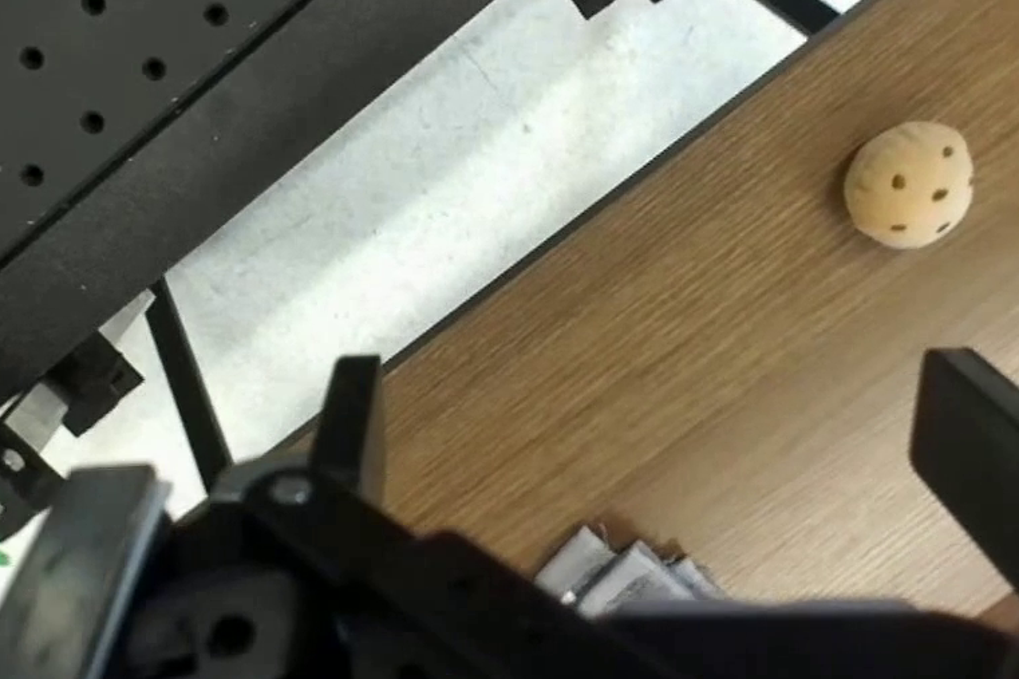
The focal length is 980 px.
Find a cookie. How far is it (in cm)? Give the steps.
Pixel: (911, 186)
Edge pixels: (907, 122), (907, 249)
Span in pixels = 249 - 122 = 127 px
Actual span ~ 5.1 cm
Depth = focal length * actual span / span in pixels = 980 * 5.1 / 127 = 39.4 cm
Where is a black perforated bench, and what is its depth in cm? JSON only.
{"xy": [35, 51], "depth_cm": 30.3}
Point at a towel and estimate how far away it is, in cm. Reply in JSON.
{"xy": [630, 577], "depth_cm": 43.9}
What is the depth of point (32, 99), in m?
0.300
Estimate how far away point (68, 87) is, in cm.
30.0
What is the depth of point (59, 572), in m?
0.098
